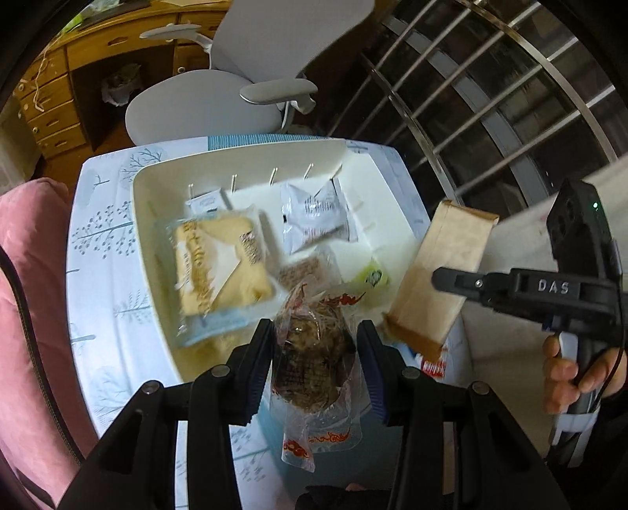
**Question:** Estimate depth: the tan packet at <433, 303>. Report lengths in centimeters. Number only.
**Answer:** 18

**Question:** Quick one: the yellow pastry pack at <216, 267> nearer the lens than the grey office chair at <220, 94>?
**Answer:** yes

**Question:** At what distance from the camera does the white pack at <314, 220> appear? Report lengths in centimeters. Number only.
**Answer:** 30

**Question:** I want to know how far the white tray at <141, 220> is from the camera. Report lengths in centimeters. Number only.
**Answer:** 19

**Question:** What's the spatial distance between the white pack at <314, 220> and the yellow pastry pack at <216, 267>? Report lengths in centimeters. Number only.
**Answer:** 14

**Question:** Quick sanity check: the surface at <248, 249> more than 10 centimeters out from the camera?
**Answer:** yes

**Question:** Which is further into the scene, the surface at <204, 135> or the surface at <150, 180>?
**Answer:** surface at <204, 135>

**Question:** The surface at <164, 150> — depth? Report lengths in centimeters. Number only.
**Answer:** 30

